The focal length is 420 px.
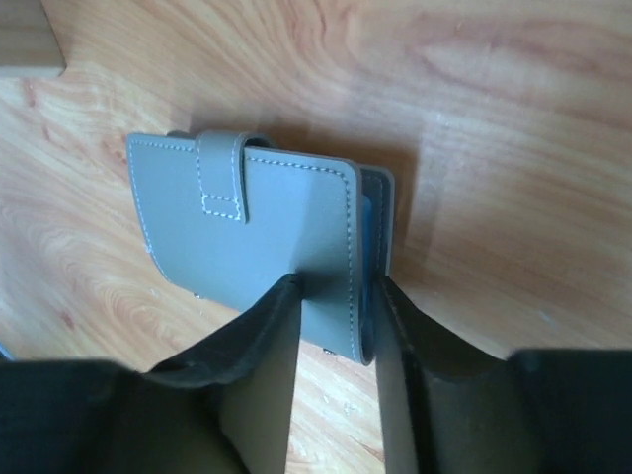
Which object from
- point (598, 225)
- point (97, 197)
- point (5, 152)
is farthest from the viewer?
point (5, 152)

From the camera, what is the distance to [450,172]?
0.419ft

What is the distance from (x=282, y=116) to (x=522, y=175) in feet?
0.28

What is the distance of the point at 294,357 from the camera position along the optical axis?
0.445 feet

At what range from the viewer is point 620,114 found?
0.10 meters

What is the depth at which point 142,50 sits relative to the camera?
19.0cm

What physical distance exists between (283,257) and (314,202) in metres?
0.03

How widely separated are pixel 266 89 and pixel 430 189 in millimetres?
72

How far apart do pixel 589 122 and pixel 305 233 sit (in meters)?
0.08

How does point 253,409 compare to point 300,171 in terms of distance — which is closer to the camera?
point 253,409

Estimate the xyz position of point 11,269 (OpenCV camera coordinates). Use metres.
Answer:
(-0.248, 0.026, 0.355)

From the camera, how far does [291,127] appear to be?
156 mm

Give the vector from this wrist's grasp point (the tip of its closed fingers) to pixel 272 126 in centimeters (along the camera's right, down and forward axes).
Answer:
(-1.8, -5.9, 1.2)

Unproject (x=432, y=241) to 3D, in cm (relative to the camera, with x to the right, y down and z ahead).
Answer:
(3.8, 0.1, 13.8)

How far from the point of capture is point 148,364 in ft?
0.89

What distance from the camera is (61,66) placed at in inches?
8.83

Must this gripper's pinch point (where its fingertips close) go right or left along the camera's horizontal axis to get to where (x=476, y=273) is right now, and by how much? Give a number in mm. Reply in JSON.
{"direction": "right", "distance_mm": 49}

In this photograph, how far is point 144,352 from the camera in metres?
0.27

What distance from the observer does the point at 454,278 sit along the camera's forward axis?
137 millimetres

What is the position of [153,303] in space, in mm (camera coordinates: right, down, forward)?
(-93, 38, 247)

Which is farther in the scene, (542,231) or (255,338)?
(542,231)

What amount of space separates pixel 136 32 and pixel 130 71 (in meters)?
0.02

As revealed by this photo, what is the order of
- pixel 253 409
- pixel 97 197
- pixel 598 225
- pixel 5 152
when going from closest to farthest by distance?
pixel 253 409, pixel 598 225, pixel 97 197, pixel 5 152

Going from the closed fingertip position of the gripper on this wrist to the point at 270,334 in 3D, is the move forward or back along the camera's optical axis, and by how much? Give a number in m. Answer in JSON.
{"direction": "back", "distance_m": 0.056}

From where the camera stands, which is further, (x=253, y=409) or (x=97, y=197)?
(x=97, y=197)

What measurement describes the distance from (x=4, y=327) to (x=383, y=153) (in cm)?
43.0

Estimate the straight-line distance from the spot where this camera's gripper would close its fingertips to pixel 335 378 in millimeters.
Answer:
55
